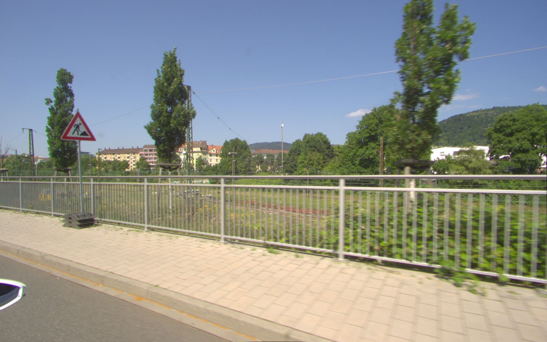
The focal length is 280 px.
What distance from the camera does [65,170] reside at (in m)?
12.7

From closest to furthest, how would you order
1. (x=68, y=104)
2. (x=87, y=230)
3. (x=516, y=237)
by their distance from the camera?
(x=516, y=237) → (x=87, y=230) → (x=68, y=104)

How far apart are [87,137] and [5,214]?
5.60 m

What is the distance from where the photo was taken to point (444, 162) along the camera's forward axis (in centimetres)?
6959

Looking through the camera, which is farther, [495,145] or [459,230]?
[495,145]

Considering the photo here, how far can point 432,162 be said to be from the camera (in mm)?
5241

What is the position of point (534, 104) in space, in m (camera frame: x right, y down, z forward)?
(57.98, -15.31, 62.18)

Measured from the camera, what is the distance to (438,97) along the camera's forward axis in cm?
464

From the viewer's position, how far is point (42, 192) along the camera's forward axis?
983 cm

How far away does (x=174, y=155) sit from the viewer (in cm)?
909

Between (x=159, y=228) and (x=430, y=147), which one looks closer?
(x=430, y=147)

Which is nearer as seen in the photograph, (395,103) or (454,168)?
(395,103)

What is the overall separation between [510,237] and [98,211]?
31.7 feet

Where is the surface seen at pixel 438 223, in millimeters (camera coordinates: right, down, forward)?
(2755, 764, 4678)

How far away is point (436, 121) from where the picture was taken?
16.0 feet

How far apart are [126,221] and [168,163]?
2072mm

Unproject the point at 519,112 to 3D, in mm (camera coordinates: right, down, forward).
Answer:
(56312, -14021, 64201)

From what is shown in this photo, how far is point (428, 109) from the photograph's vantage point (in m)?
4.80

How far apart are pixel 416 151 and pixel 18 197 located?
1371cm

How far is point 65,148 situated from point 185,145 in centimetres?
707

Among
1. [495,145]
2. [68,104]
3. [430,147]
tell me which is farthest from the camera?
[495,145]

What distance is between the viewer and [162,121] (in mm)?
8410

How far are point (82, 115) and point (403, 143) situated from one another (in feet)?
25.7
